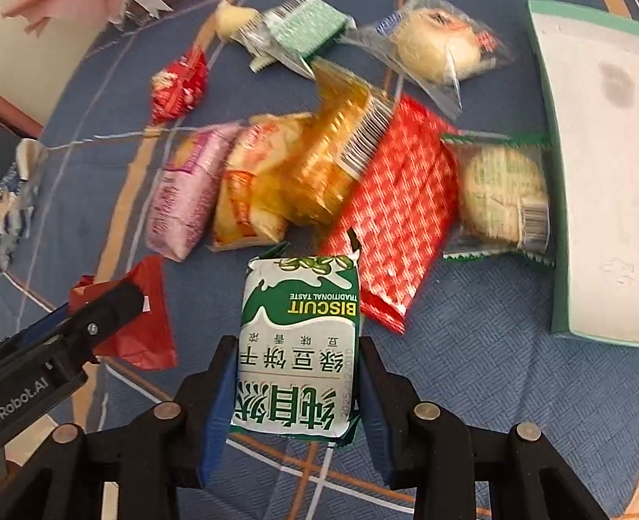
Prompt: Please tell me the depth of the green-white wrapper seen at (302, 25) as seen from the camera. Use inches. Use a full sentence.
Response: The z-distance from the camera to the green-white wrapper seen at (302, 25) is 8.9 inches.

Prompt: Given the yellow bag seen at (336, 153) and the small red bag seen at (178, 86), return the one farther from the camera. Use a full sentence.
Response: In this photo, of the yellow bag seen at (336, 153) and the small red bag seen at (178, 86), the more distant one is the small red bag.

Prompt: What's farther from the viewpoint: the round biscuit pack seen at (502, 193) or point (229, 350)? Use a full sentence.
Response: Of the round biscuit pack seen at (502, 193) and point (229, 350), the more distant from the viewpoint is the round biscuit pack seen at (502, 193).

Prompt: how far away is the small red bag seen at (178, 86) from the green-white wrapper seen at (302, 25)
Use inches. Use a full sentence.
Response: The green-white wrapper seen at (302, 25) and the small red bag seen at (178, 86) sit about 4.6 inches from each other.

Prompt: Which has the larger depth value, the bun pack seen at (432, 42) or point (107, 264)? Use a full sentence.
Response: Between the bun pack seen at (432, 42) and point (107, 264), the more distant from the lens is point (107, 264).

